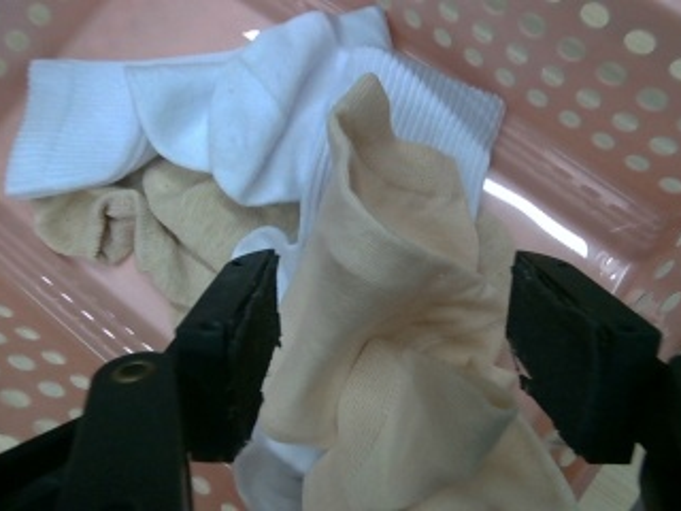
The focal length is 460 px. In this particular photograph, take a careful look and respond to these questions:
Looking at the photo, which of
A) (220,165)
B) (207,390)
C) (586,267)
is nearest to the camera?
(207,390)

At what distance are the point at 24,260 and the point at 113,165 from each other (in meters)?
0.067

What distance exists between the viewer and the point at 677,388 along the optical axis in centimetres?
6.1

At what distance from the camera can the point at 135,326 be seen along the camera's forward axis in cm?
20.0

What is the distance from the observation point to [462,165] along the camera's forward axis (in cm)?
18.6

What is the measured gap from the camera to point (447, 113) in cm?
18.7

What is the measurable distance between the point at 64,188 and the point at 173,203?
4.8 centimetres

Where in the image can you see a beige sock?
(405,320)

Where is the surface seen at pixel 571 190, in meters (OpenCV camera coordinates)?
(0.097, -0.027, 0.190)

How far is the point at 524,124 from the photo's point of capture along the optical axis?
0.634 feet

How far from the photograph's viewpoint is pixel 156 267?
0.604 ft

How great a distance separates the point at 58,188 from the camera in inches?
7.46

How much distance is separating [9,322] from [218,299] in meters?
0.149

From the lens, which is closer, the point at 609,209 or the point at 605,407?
the point at 605,407

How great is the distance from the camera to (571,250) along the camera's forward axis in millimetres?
188

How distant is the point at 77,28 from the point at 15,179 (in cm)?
8.1

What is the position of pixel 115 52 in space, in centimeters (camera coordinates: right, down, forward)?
(-10.6, -9.6, 22.1)
